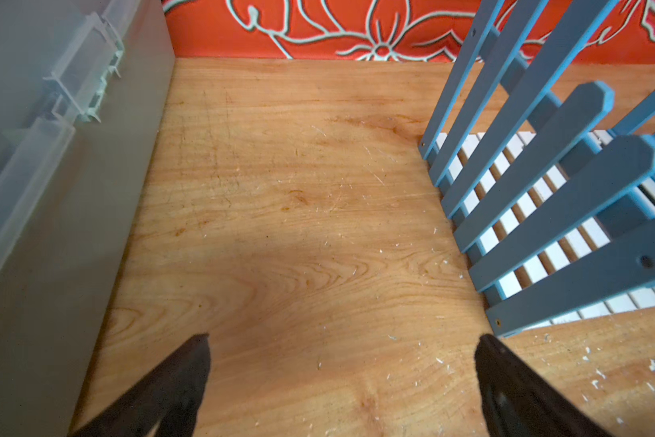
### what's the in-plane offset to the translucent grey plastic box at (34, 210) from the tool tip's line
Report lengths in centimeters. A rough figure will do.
15 centimeters to the left and 2 centimeters up should do it.

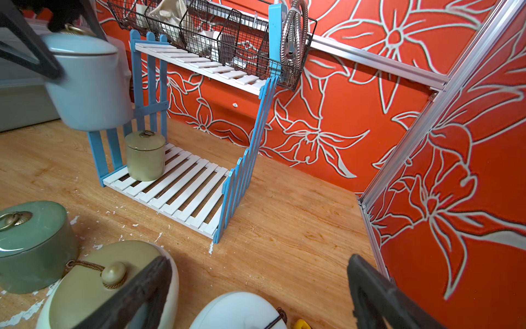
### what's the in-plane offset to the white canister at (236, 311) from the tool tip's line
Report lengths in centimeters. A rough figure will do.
2 centimeters to the left and 13 centimeters down should do it.

